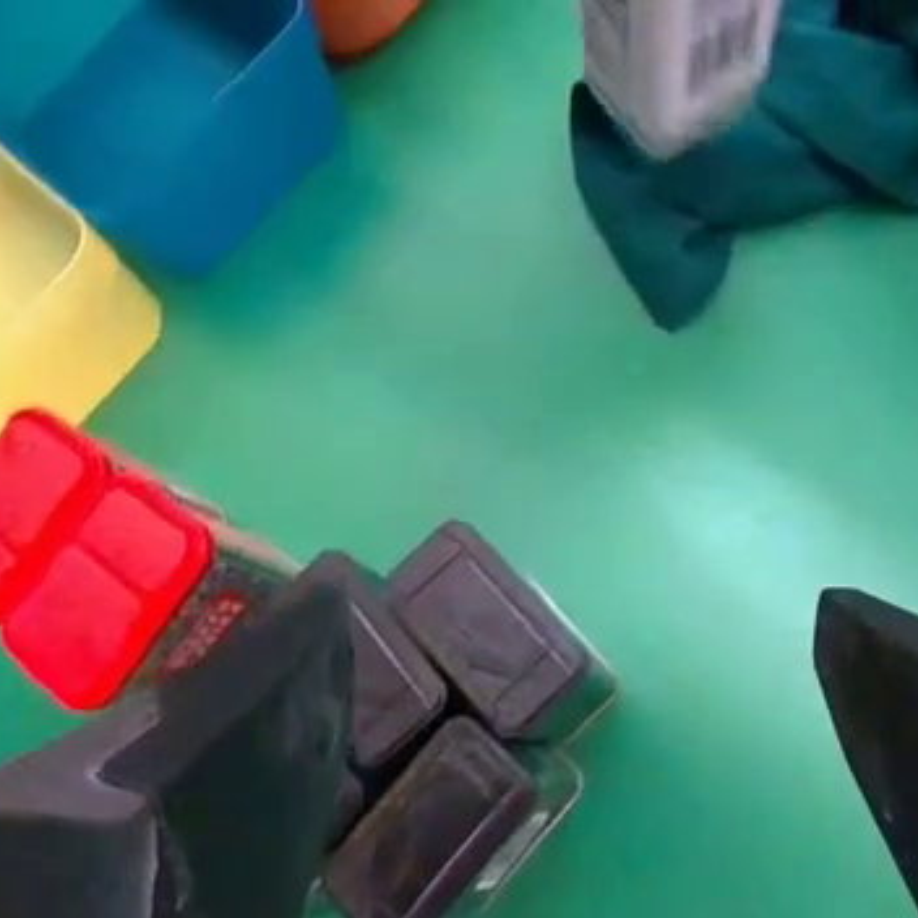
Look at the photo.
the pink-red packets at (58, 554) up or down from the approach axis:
Down.
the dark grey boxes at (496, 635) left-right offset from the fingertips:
Left by 1.3 cm.
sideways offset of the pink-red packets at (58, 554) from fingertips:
Left by 15.1 cm.
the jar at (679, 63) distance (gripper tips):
17.4 cm.
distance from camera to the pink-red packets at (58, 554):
26.4 cm.
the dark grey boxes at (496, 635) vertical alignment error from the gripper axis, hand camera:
Down by 6.4 cm.
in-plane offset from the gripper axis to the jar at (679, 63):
Right by 3.5 cm and up by 7.9 cm.
